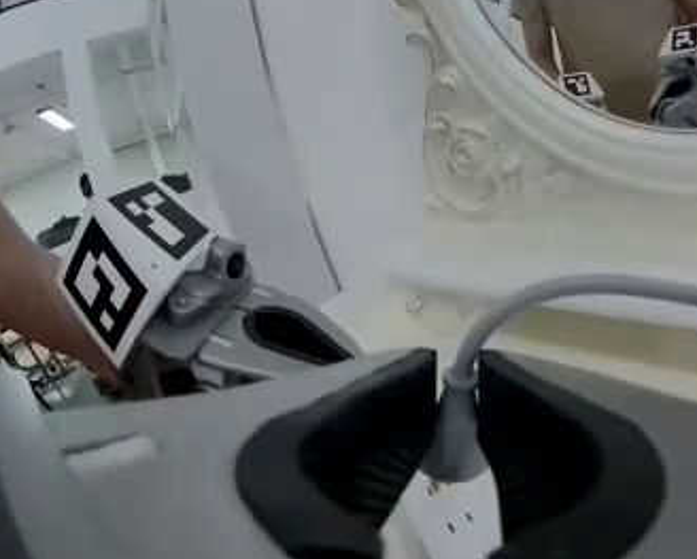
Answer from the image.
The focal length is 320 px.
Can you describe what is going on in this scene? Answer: A gripper with black fingers is holding a grey plug on a cable, above a white power outlet or strip. A second gripper with black-and-white square markers is on the left, next to someone's arm. Behind them are a pale ornate mirror and a bright white room.
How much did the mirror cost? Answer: The photo can't tell me that.
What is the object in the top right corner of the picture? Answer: It is a mirror with an ornate, cream-coloured carved frame.
How far into the scene is the grey plug at pixel 451,426, counting from the camera in centimeters? Roughly is fine. Don't use digits. Answer: eleven centimetres
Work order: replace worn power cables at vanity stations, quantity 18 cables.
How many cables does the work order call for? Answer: The work order calls for 18 cables.
